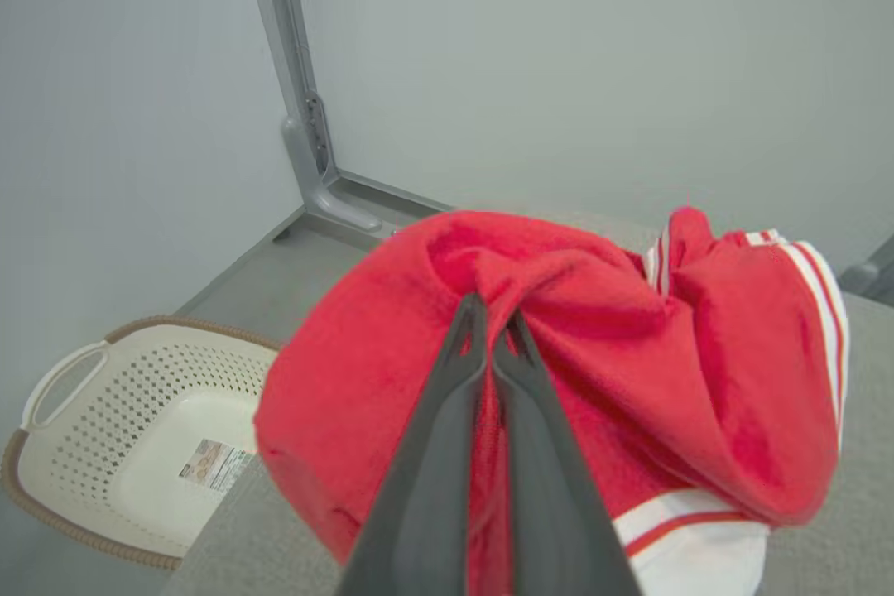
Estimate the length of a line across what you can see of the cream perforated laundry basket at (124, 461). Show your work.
Actual size ≈ 24.6 cm
Opposite edges: (87, 543), (189, 319)
Size in the image = √((189 - 87)² + (543 - 319)²) = 246 px
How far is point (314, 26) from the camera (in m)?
0.670
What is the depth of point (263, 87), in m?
0.581
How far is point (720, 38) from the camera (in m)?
0.471
